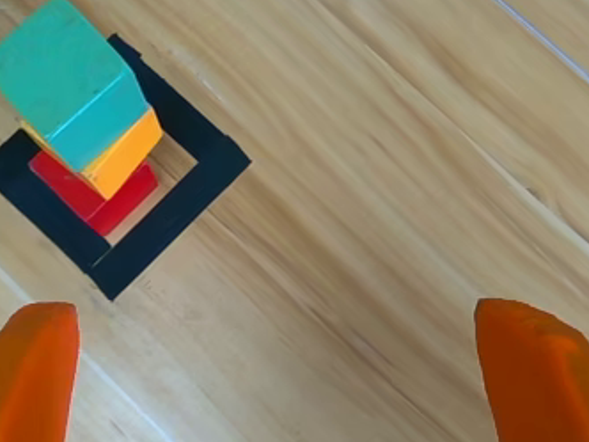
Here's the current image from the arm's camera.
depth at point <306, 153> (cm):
36.7
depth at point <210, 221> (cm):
35.8
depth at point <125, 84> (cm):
25.2
